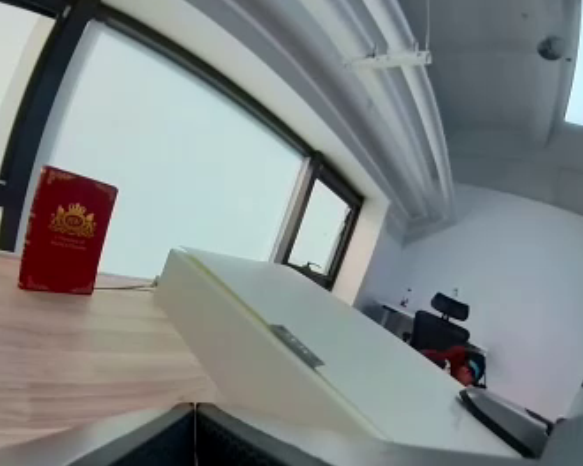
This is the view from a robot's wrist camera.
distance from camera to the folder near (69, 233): 432 mm
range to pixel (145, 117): 1086 mm
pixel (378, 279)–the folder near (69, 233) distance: 2916 mm
